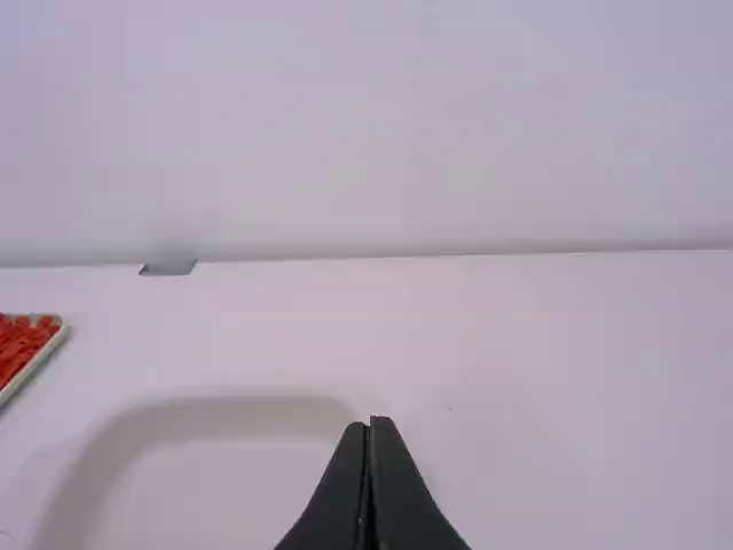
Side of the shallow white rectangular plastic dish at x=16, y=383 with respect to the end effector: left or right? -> left
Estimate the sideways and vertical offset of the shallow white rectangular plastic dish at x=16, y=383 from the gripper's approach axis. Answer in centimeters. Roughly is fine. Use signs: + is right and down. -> [-30, 17]
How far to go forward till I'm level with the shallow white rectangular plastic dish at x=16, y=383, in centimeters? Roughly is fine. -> 23
